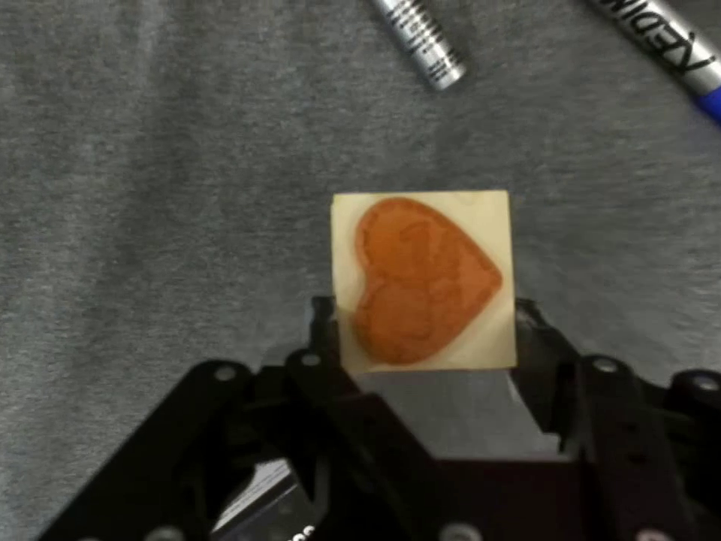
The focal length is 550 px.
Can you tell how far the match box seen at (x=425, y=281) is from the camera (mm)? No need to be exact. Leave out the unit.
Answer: 154
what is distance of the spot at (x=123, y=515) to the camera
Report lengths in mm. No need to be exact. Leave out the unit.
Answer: 78
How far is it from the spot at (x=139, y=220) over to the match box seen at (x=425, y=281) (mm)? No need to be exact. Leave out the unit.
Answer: 126
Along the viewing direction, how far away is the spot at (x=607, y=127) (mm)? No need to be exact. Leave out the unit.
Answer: 224
